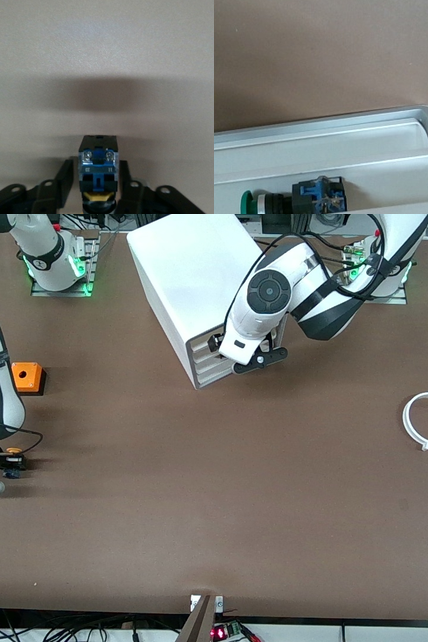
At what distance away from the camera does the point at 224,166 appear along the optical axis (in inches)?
12.84

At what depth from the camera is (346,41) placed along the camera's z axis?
0.311 meters

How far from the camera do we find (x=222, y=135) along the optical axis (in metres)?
0.335

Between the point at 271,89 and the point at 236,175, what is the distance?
95 millimetres

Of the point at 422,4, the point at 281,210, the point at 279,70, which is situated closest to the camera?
the point at 281,210

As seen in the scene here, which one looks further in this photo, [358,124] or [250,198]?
[358,124]

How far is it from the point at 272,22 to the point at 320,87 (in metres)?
0.074

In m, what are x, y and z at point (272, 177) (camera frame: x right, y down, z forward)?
(-0.039, 0.055, 0.264)

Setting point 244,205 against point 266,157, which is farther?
point 266,157

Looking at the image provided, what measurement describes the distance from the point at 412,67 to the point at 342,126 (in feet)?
0.280

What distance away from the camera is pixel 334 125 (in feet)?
1.082

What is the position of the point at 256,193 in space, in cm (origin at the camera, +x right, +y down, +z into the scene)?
(-5.2, 7.0, 26.7)

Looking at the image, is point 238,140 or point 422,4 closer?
point 422,4

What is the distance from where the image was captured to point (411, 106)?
0.332 m

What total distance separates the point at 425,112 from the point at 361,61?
0.077 meters

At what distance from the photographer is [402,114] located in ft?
1.071

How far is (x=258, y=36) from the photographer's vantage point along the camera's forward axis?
309 mm

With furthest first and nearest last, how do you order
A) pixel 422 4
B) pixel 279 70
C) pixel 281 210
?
1. pixel 279 70
2. pixel 422 4
3. pixel 281 210

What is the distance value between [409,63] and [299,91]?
0.106 metres

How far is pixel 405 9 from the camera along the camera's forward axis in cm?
30.0

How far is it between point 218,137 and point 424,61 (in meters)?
0.212

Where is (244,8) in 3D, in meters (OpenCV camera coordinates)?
(-0.067, -0.085, 0.300)

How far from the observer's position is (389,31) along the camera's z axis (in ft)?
1.010
